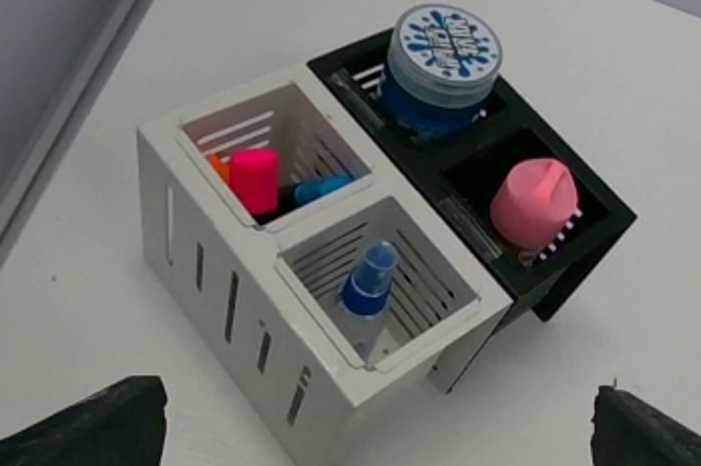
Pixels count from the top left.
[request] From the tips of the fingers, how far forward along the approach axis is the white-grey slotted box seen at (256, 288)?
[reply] 0.170 meters
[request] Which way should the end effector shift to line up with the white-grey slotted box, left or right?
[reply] left
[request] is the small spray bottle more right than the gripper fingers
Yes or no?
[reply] no
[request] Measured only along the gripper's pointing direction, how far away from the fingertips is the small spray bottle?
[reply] 0.169 meters
